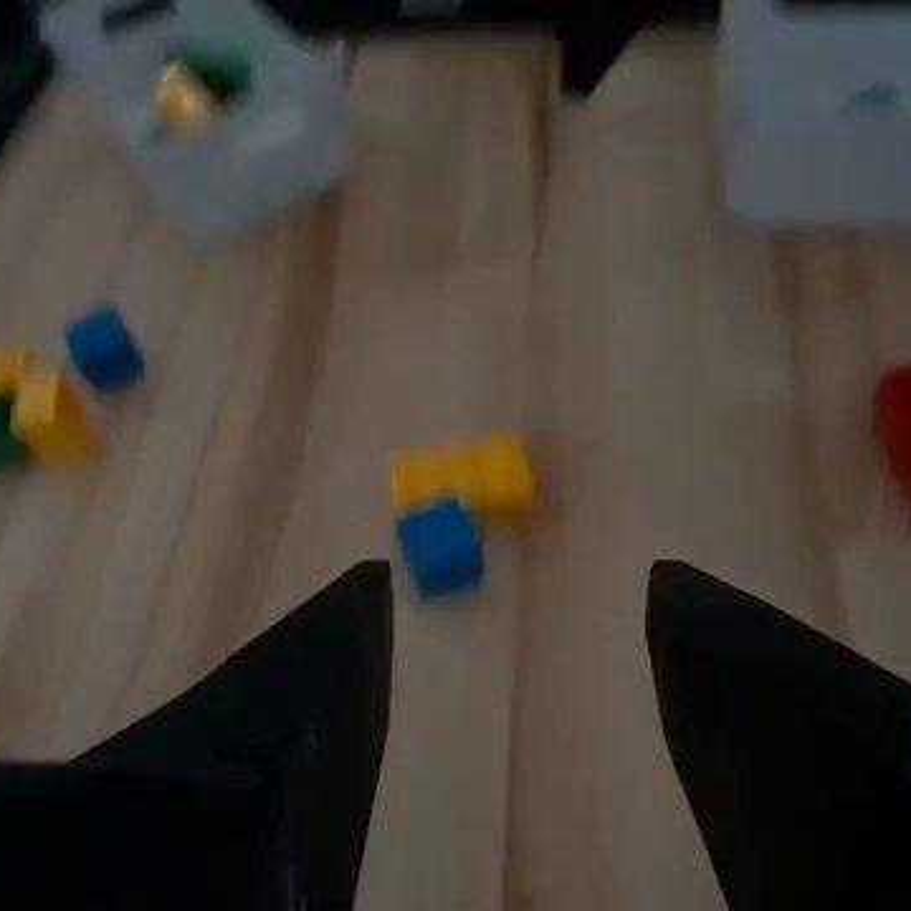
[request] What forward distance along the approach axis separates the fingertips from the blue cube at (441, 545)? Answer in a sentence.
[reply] Ignoring sideways offset, the blue cube at (441, 545) is ahead of the fingertips along the gripper's axis by 21.6 cm.
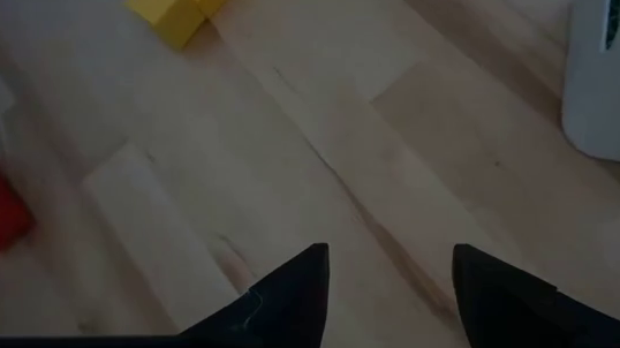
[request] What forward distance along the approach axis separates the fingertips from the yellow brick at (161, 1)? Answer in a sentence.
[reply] Ignoring sideways offset, the yellow brick at (161, 1) is ahead of the fingertips along the gripper's axis by 16.2 cm.
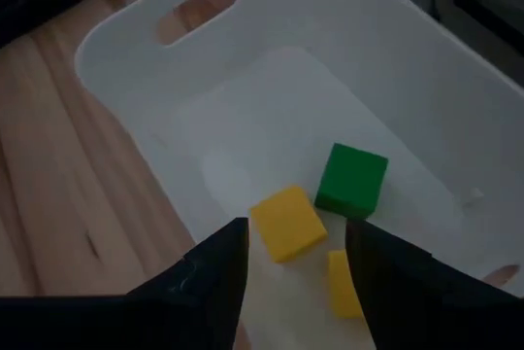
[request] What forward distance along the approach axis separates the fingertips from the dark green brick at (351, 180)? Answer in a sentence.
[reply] Ignoring sideways offset, the dark green brick at (351, 180) is ahead of the fingertips along the gripper's axis by 5.5 cm.
